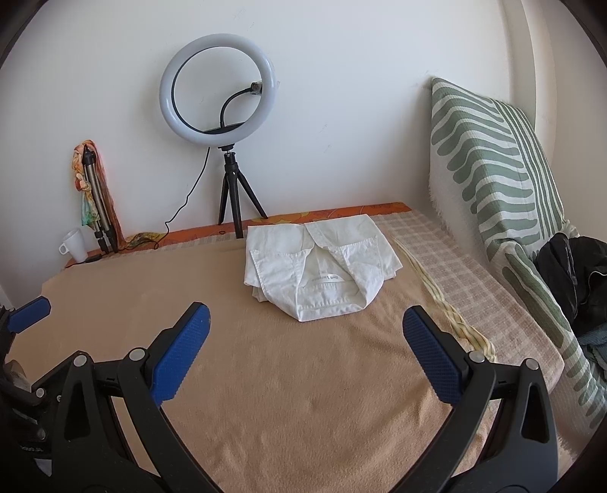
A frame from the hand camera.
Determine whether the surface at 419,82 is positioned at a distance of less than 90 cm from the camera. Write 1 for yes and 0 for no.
1
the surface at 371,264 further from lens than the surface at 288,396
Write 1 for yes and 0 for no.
1
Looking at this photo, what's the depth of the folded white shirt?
39.0 cm
